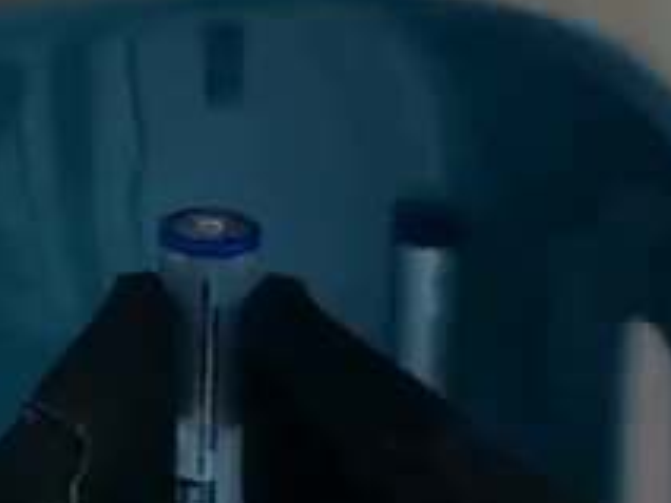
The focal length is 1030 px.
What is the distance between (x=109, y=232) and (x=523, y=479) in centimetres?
13.0

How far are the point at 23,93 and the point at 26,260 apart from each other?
3.4 cm

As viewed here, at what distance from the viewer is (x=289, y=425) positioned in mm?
85

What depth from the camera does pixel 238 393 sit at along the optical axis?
101 millimetres

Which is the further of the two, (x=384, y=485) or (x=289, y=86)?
(x=289, y=86)

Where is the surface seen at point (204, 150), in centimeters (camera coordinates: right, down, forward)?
(-2.3, -1.8, 18.1)

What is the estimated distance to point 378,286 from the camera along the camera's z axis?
196 millimetres

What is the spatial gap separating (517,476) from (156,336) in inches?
1.24

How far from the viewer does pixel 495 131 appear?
0.18 m

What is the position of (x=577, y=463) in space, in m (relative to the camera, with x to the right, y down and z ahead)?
(0.043, 0.038, 0.210)

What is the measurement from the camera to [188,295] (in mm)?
98

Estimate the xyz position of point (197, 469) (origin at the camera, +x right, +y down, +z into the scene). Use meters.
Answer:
(-0.013, 0.020, 0.098)

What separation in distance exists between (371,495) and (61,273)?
0.440ft

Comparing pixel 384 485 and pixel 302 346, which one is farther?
pixel 302 346

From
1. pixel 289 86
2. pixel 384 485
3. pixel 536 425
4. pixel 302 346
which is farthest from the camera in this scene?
pixel 536 425

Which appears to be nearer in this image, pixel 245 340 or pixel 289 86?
pixel 245 340

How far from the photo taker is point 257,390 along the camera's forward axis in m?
0.09

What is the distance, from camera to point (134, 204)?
18.5 cm

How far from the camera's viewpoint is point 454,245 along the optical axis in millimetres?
194

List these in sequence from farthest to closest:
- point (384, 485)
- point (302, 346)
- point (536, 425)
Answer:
1. point (536, 425)
2. point (302, 346)
3. point (384, 485)

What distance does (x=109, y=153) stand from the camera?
18.0cm

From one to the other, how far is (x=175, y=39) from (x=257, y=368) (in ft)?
0.30
